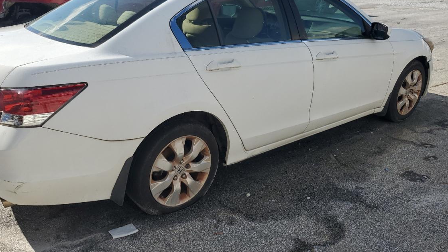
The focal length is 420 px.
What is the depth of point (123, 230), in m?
2.891
